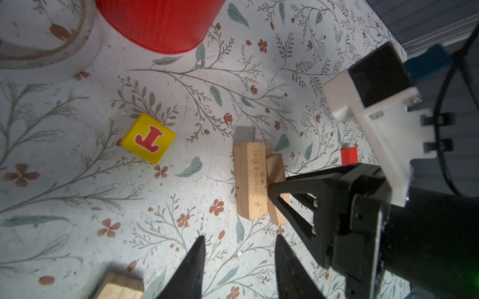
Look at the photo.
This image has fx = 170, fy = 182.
Input: To stop the red letter located at 155,133 from being pushed sideways into the red block located at 348,153, which side of the red letter located at 155,133 should a stopper go on, right or left, as the camera sees it?
Output: Right
Input: Which side of the red block located at 348,153, right or left in the camera view, faces away from the red letter located at 155,133?
Output: Right
Input: In a camera coordinate system whose z axis points into the scene, would the red letter located at 155,133 sit at a higher z than the red block located at 348,153?
Output: No
